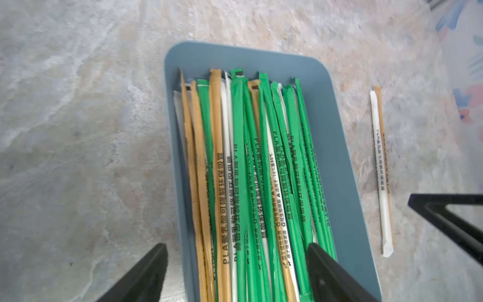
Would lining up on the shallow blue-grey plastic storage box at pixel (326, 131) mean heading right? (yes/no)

yes

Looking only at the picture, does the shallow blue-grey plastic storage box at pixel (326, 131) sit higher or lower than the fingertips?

higher

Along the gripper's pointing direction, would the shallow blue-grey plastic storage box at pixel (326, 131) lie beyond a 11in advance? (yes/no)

no

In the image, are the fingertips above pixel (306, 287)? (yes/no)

yes

